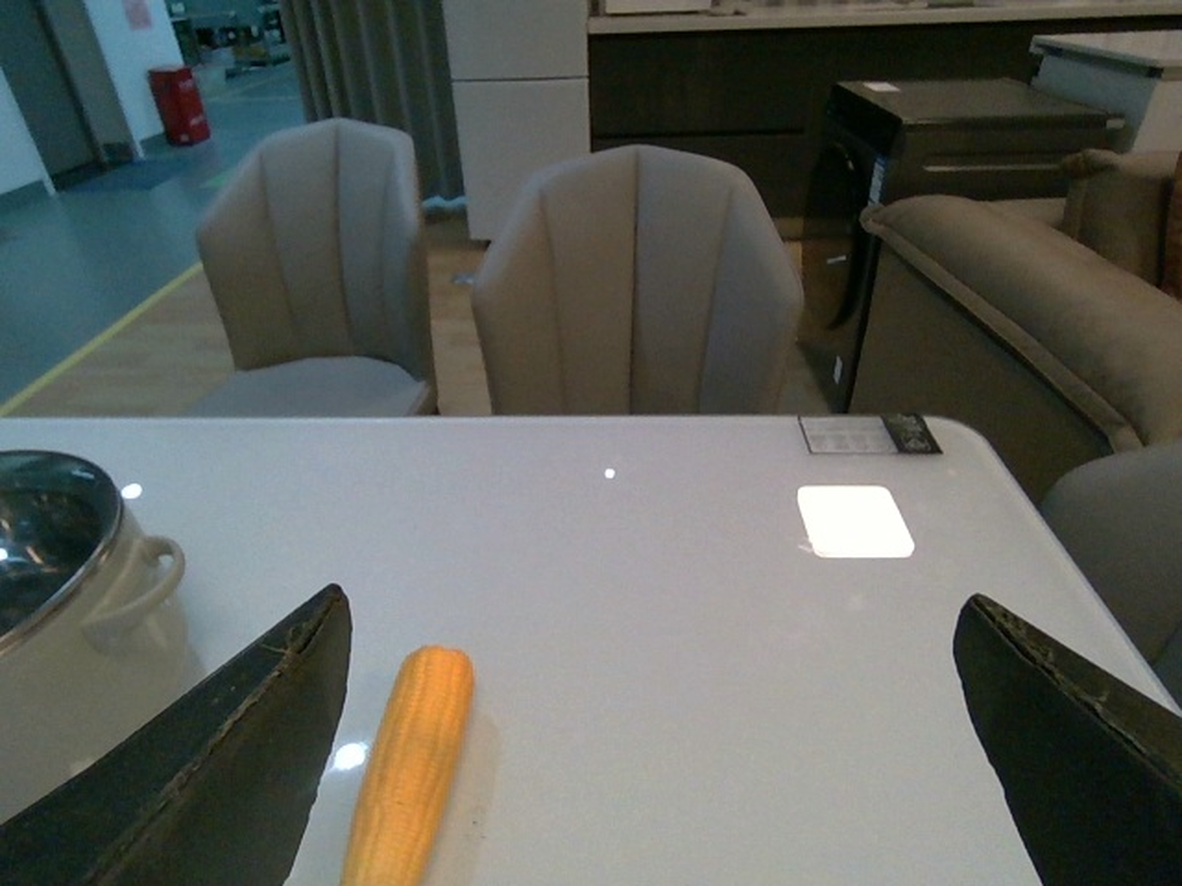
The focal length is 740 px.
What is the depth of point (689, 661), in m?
0.541
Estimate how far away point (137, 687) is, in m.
0.442
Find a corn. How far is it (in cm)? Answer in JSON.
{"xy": [410, 757], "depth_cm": 40.9}
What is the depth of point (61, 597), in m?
0.385
